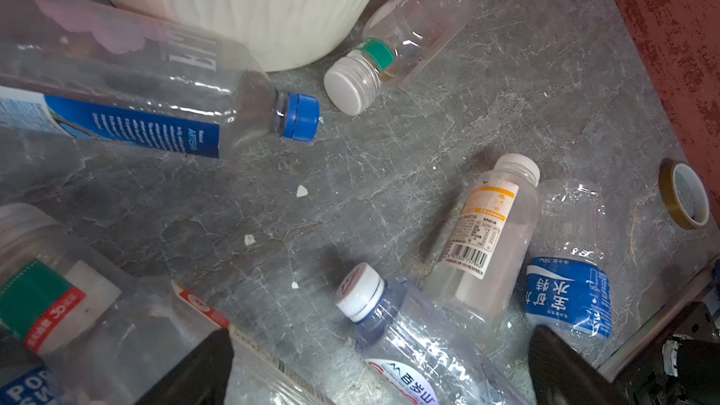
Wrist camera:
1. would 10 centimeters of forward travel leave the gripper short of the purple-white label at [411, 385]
no
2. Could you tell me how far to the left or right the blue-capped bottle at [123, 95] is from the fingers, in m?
The off-center distance of the blue-capped bottle at [123, 95] from the gripper centerline is 0.127 meters left.
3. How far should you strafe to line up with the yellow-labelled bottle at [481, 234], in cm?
To line the gripper up with the yellow-labelled bottle at [481, 234], it needs to move 7.9 centimeters right.
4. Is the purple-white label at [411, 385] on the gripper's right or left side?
The purple-white label at [411, 385] lies to the gripper's right.
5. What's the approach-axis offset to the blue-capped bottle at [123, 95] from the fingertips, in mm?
The blue-capped bottle at [123, 95] lies ahead of the gripper tips, along the gripper axis, by 99 millimeters.
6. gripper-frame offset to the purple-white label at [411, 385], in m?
Measured from the fingertips in the gripper's frame, the purple-white label at [411, 385] lies 0.021 meters right, 0.115 meters down and 0.057 meters forward.
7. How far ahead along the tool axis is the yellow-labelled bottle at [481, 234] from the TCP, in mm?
Moving straight along its axis, the tool tip reaches the level of the yellow-labelled bottle at [481, 234] after 134 millimeters.
